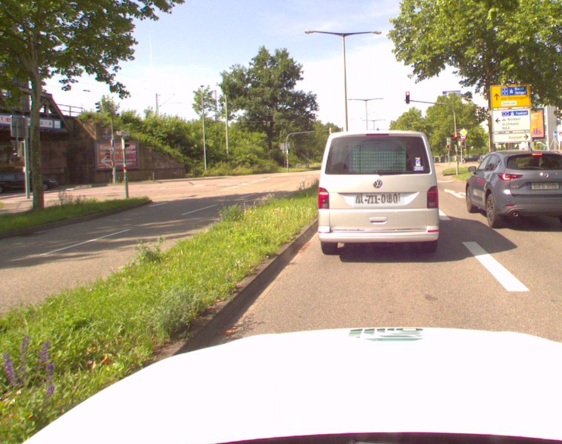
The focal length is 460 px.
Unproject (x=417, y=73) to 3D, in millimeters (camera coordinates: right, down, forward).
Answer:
(7706, -8200, 24127)

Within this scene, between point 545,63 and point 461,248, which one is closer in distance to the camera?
point 461,248

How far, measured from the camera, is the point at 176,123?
56495 mm

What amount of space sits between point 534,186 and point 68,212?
572 inches

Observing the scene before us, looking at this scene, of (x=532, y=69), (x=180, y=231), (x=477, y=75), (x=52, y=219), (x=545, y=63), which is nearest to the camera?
(x=180, y=231)

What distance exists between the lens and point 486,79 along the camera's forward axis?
79.1 ft

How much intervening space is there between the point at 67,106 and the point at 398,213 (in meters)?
48.9

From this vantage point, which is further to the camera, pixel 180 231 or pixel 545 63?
pixel 545 63

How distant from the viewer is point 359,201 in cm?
635

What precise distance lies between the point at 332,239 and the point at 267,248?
36.8 inches

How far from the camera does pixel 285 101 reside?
76639mm

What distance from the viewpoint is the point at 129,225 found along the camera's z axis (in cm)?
1401

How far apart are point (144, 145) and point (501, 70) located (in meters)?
38.3

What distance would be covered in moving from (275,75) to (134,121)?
3011 centimetres

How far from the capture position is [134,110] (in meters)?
57.5

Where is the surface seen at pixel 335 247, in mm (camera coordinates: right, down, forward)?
(909, 402, 7331)

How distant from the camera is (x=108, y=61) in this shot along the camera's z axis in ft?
62.3

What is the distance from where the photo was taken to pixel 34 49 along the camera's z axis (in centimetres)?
1659

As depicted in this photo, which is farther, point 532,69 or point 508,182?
point 532,69

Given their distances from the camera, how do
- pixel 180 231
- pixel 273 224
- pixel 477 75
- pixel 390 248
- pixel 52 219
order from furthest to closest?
pixel 477 75, pixel 52 219, pixel 180 231, pixel 273 224, pixel 390 248

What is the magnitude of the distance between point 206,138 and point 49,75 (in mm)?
38726

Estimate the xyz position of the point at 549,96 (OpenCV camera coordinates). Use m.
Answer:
(13.44, -6.07, 20.26)

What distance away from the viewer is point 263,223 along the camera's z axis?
8876 mm
